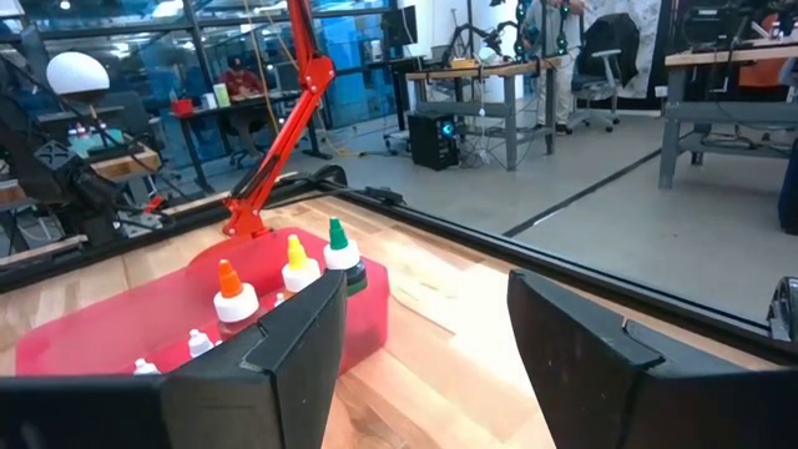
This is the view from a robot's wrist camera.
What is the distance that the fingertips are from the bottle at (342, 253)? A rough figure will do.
215mm.
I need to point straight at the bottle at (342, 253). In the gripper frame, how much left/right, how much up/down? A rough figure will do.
Left: 54mm, then down: 77mm.
